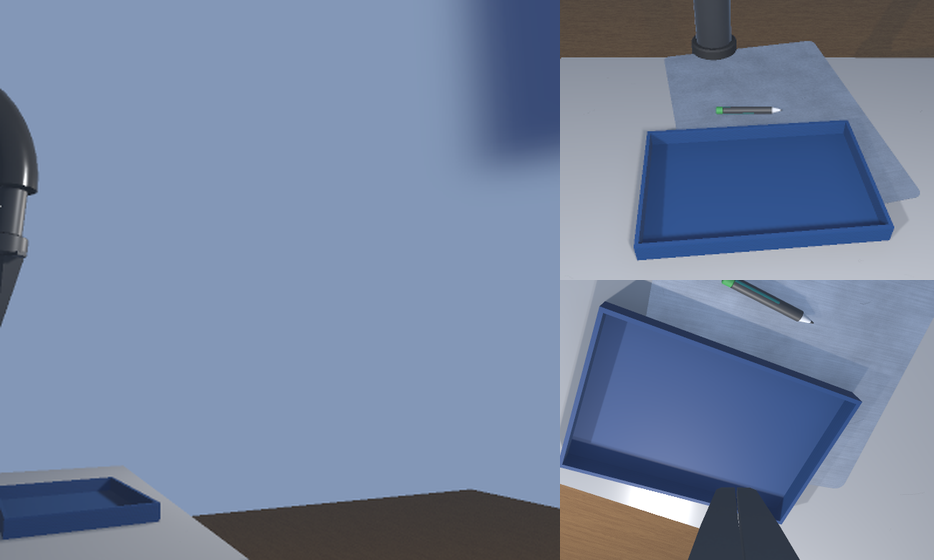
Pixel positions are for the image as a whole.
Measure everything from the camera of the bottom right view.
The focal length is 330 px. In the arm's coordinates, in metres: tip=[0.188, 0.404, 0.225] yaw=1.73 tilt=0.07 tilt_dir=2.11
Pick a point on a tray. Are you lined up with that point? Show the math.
Tray: at (697, 415)
Where the gripper would land: (701, 314)
Offset right in the picture ≈ -0.003 m
Offset up in the picture ≈ -0.122 m
Picture right, in the arm's axes = (cos(yaw), sin(yaw)) = (cos(1.73), sin(1.73)) = (-0.159, 0.987)
Picture up, in the arm's axes = (-sin(yaw), cos(yaw)) = (-0.987, -0.159)
Move = offset right * picture right + offset up * picture up = -0.003 * (-0.159, 0.987) + (-0.122) * (-0.987, -0.159) = (0.121, 0.016) m
Target = tip + move = (0.188, 0.404) + (0.121, 0.016) = (0.309, 0.420) m
Length of the move = sqrt(0.121^2 + 0.016^2) = 0.122 m
Lined up (within 0.02 m)? 0.122 >= 0.02, so no
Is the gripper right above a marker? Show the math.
Marker: at (764, 298)
Where the gripper would land: (701, 314)
Offset right in the picture ≈ 0.064 m
Offset up in the picture ≈ 0.019 m
Picture right, in the arm's axes = (cos(yaw), sin(yaw)) = (cos(1.73), sin(1.73)) = (-0.159, 0.987)
Picture up, in the arm's axes = (-sin(yaw), cos(yaw)) = (-0.987, -0.159)
Move = offset right * picture right + offset up * picture up = 0.064 * (-0.159, 0.987) + 0.019 * (-0.987, -0.159) = (-0.029, 0.060) m
Target = tip + move = (0.188, 0.404) + (-0.029, 0.060) = (0.159, 0.464) m
Length of the move = sqrt((-0.029)^2 + 0.060^2) = 0.067 m
Lined up (within 0.02 m)? 0.067 >= 0.02, so no
